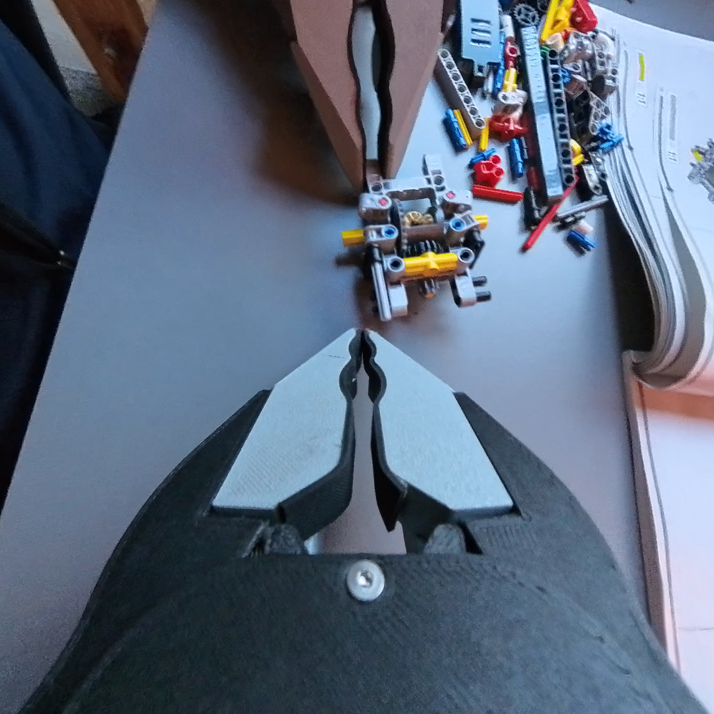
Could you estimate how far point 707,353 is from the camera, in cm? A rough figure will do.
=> Around 14 cm.
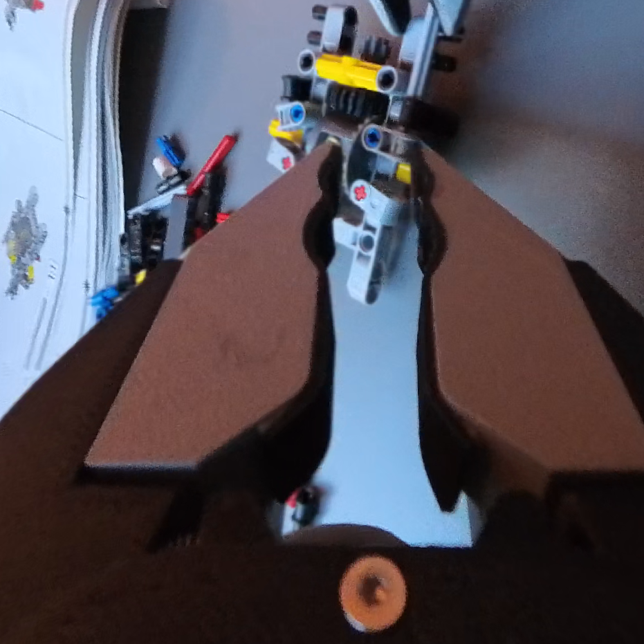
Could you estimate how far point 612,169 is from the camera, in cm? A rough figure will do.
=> Around 14 cm.
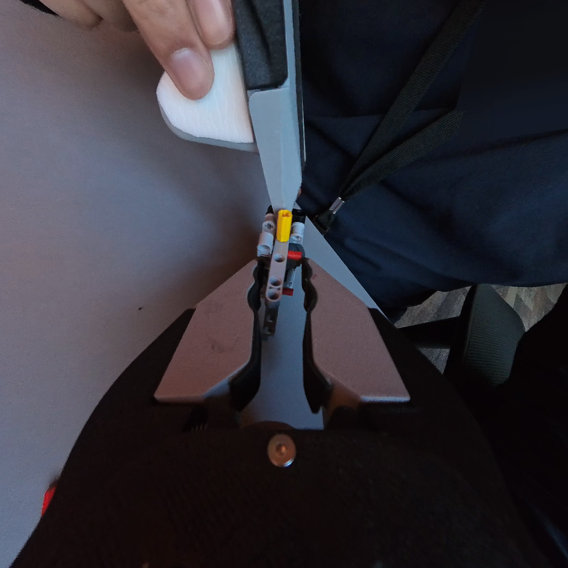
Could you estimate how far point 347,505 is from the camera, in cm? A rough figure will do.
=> Around 4 cm.
